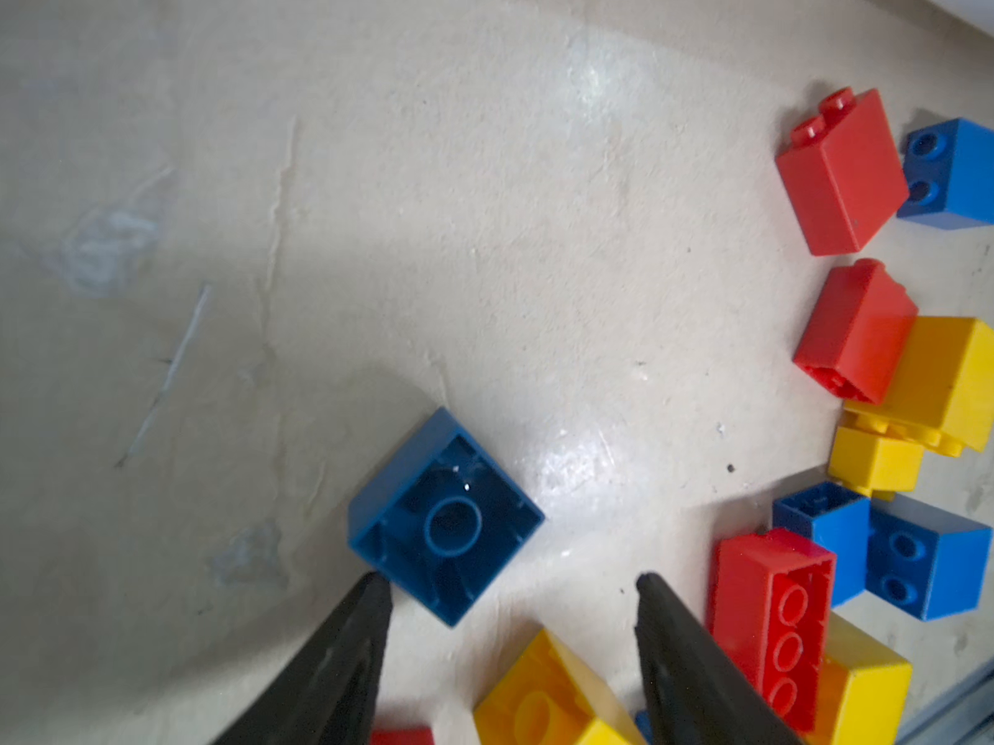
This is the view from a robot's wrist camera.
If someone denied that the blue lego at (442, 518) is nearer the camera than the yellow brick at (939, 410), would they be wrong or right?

Wrong.

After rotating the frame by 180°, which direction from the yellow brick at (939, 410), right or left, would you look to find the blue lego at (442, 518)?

Right.

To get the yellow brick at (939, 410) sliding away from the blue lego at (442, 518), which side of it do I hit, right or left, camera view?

Left.

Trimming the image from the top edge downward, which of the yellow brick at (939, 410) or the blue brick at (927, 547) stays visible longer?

The blue brick.

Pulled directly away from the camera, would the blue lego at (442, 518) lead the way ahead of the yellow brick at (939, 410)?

No.

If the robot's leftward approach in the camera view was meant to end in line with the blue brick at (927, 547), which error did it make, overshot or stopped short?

Overshot.

